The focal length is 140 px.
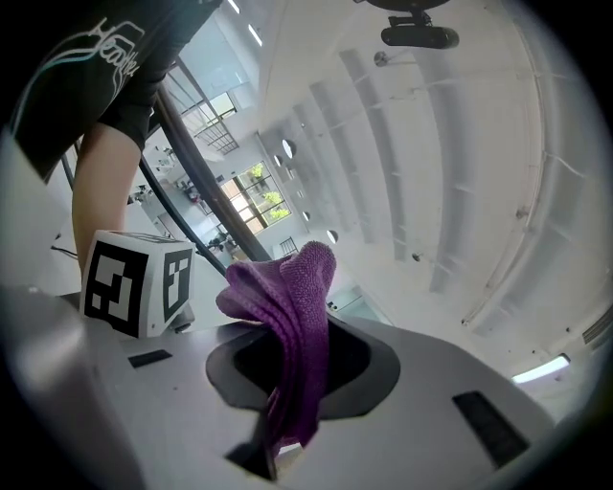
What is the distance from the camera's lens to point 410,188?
2.684 m

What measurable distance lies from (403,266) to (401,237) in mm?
1160

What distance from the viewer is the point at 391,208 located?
11.202 ft

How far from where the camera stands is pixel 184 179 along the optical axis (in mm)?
6014

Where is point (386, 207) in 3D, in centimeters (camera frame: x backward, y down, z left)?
(-377.6, -100.0, -229.6)

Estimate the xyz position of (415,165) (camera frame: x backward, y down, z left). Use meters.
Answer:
(-2.245, -1.513, -2.137)

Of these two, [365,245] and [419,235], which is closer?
[419,235]

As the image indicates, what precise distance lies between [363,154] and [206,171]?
405.3 centimetres

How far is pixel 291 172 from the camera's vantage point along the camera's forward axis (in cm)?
653.9

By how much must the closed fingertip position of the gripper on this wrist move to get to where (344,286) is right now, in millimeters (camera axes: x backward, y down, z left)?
(-4986, 1588, -1405)

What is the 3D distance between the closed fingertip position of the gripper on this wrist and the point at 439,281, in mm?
4515

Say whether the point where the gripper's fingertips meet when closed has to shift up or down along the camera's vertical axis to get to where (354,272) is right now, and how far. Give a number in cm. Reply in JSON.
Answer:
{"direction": "down", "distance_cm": 109.6}

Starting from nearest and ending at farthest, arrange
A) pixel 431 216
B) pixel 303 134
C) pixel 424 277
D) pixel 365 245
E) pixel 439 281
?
pixel 431 216 → pixel 439 281 → pixel 424 277 → pixel 303 134 → pixel 365 245

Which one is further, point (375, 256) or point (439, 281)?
point (375, 256)

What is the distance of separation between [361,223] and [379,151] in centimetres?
292.3

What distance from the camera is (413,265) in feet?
12.629

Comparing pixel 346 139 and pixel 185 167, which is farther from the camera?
pixel 346 139

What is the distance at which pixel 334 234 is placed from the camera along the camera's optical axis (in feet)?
16.616

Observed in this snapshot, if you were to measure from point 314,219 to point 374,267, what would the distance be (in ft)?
14.039

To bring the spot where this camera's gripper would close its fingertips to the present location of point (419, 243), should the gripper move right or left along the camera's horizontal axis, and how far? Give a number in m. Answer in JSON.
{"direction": "right", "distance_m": 2.949}

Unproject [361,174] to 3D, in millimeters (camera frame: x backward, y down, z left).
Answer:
(-3955, -2025, -1657)

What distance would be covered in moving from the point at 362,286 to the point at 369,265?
911mm

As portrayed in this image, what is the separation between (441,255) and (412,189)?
156.1 cm

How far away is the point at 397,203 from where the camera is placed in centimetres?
330.3

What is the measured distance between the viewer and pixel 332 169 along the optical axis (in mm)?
4719

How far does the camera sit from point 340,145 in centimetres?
381.3

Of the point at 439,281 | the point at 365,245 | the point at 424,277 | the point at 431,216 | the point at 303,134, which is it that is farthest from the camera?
the point at 365,245
